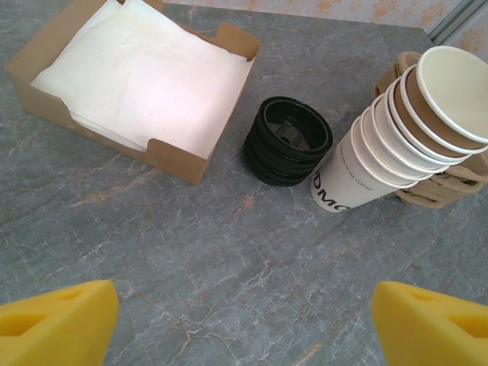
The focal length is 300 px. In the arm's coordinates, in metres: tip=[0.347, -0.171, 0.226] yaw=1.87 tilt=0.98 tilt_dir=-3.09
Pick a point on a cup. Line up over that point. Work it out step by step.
Cup: at (451, 75)
Spot straight below the gripper: (167, 325)
Offset right in the image ≈ 0.196 m
Offset up in the image ≈ 0.184 m
Image right, in the arm's axes = (cos(yaw), sin(yaw)) = (cos(1.87), sin(1.87)) = (-0.295, 0.956)
Image up, in the arm's axes = (-sin(yaw), cos(yaw)) = (-0.956, -0.295)
Move = offset right * image right + offset up * image up = 0.196 * (-0.295, 0.956) + 0.184 * (-0.956, -0.295) = (-0.234, 0.133) m
New position = tip + move = (0.347, -0.171) + (-0.234, 0.133) = (0.113, -0.038) m
Length of the move = sqrt((-0.234)^2 + 0.133^2) = 0.269 m
Lined up before the move (within 0.02 m)? 0.269 >= 0.02, so no
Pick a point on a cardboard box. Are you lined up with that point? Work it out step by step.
Cardboard box: at (44, 47)
Spot straight below the gripper: (167, 325)
Offset right in the image ≈ -0.160 m
Offset up in the image ≈ 0.259 m
Image right, in the arm's axes = (cos(yaw), sin(yaw)) = (cos(1.87), sin(1.87)) = (-0.295, 0.956)
Image up, in the arm's axes = (-sin(yaw), cos(yaw)) = (-0.956, -0.295)
Move = offset right * image right + offset up * image up = -0.160 * (-0.295, 0.956) + 0.259 * (-0.956, -0.295) = (-0.200, -0.229) m
New position = tip + move = (0.347, -0.171) + (-0.200, -0.229) = (0.147, -0.400) m
Length of the move = sqrt((-0.200)^2 + (-0.229)^2) = 0.304 m
Lined up (within 0.02 m)? 0.304 >= 0.02, so no
